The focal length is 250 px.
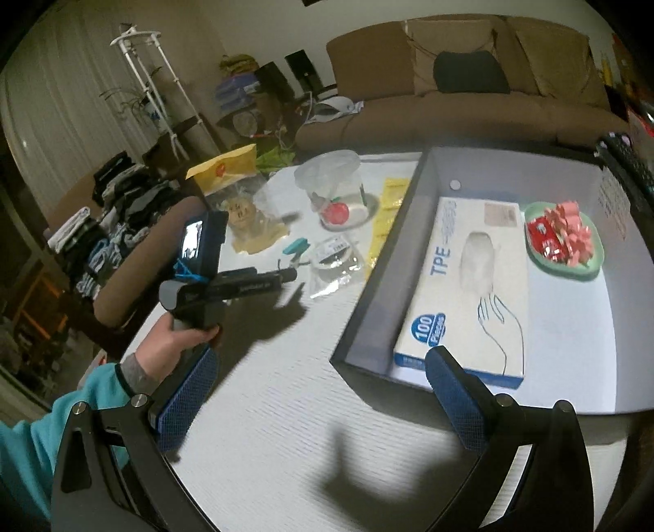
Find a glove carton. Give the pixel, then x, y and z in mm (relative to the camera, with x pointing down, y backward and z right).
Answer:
(469, 287), at (17, -233, 157)

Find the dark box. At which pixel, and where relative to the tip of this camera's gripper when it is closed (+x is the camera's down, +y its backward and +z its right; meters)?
[379,262], offset (-0.043, -0.047, 0.041)

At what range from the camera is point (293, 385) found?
0.26 m

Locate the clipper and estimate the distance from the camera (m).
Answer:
[295,248], 0.385 m

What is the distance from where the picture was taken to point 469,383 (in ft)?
0.24

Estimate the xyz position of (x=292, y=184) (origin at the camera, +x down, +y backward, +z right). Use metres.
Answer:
(-0.230, -0.637, -0.075)

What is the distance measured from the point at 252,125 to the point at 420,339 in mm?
1862

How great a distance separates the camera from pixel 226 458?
0.22 m

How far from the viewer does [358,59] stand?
1.12 metres

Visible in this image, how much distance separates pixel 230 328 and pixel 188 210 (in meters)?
0.82

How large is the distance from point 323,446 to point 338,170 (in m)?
0.36

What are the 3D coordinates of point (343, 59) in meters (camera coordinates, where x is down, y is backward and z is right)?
(-1.349, -1.177, 0.142)

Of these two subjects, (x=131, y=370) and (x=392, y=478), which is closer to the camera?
(x=392, y=478)

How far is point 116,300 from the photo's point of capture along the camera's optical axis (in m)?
0.73

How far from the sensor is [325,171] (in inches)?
14.46

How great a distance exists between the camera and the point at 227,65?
1.37 meters

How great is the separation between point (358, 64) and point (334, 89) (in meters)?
0.26

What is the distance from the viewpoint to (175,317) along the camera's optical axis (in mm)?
251

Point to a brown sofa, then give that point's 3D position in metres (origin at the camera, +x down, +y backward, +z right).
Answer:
(470,114), at (-0.596, -0.698, 0.568)

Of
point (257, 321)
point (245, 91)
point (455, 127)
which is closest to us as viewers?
point (257, 321)

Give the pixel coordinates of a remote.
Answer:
[630,167]

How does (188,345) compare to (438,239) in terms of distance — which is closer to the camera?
(188,345)
